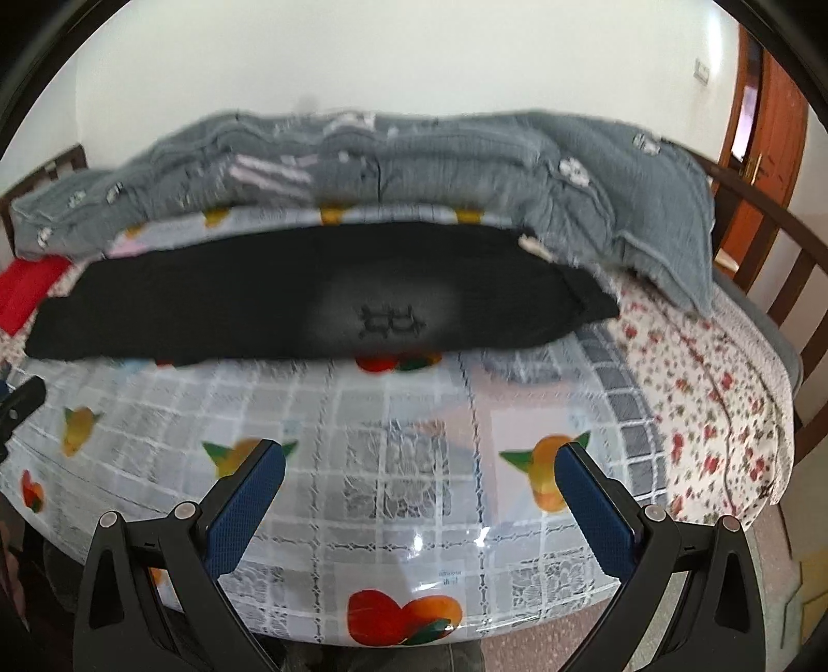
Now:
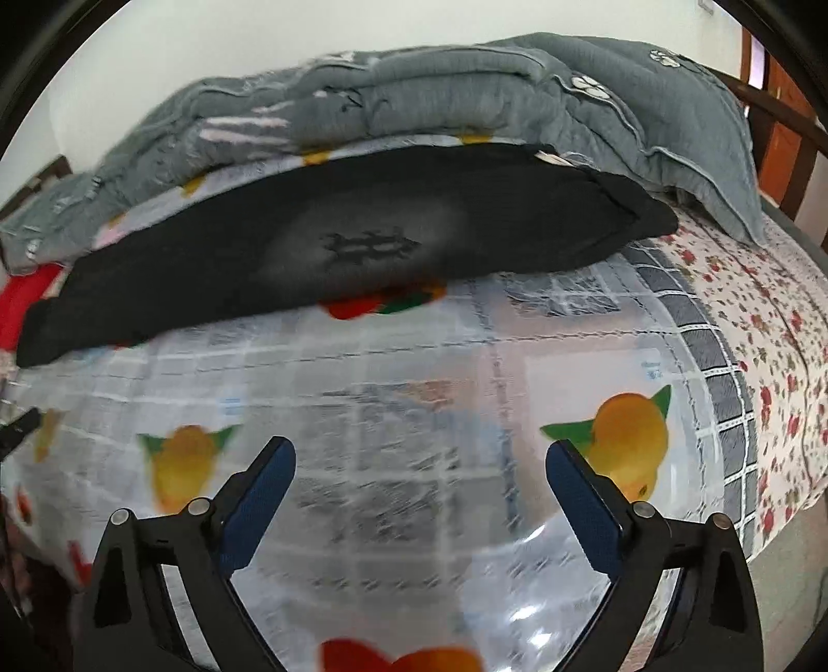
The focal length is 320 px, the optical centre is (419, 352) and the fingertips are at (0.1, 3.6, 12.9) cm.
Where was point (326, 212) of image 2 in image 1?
[356, 285]
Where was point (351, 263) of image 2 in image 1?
[378, 334]
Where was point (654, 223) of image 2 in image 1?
[598, 311]
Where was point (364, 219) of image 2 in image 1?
[384, 296]
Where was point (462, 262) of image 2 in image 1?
[454, 340]
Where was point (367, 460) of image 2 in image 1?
[390, 467]
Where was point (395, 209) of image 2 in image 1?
[406, 289]
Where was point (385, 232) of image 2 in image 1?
[401, 311]
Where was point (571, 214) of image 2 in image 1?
[535, 306]
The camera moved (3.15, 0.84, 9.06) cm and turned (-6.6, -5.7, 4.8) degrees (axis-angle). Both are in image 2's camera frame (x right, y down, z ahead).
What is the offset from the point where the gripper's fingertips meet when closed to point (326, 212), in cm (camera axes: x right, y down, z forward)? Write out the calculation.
Same point in image 1: (356, 285)
Lens distortion: too large to triangulate
Depth by eye ≈ 23.8 cm
Right of the camera ≈ -7.7 cm
Down from the camera ≈ -11.5 cm
From the fingertips = (right, down, depth) - fingertips = (-7.7, -11.5, 23.8) - (0.1, 3.6, 12.9) = (-7.8, -15.1, 10.9) cm
Is that point where the fingertips would close? no
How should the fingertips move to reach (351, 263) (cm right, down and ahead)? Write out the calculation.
Same point in image 1: (378, 334)
Lens distortion: small
With the camera's turn undone = (378, 334) rotated by (6.6, 5.7, -4.8) degrees = (407, 299)
Parallax in x = 407 - 351 = 56 px
Pixels from centre = 407 - 419 = -12 px
Depth = (focal length * move right - pixels from centre * move ahead) / parallax = (320 * 3.15 - (-12) * 9.06) / 56 = (1008 - (-108.72)) / 56 = 1116.72 / 56 = 19.9 cm
Right of the camera ≈ -4.5 cm
Down from the camera ≈ -5.8 cm
From the fingertips = (right, down, depth) - fingertips = (-4.5, -5.8, 19.9) - (0.1, 3.6, 12.9) = (-4.6, -9.4, 7.0) cm
Is that point where the fingertips would close? no
